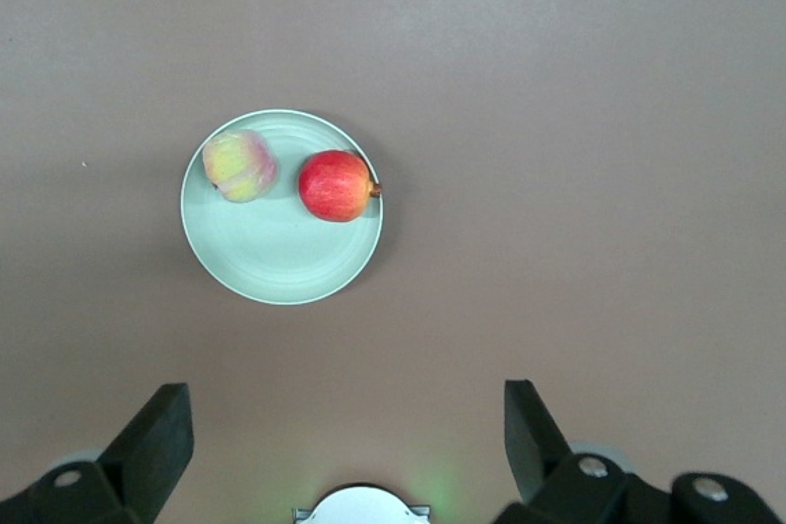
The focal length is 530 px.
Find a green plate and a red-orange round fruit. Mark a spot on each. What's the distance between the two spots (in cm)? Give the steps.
Green plate: at (277, 255), depth ≈ 62.2 cm
Red-orange round fruit: at (335, 184), depth ≈ 54.5 cm
Gap in the image plane ≈ 11.1 cm
Depth gap = 62.2 - 54.5 = 7.7 cm
Total distance = √(gap in the image plane² + depth gap²) = √(11.1² + 7.7²) = 13.5 cm
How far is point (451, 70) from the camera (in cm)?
58.3
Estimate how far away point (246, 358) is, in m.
0.666
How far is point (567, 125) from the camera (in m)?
0.597
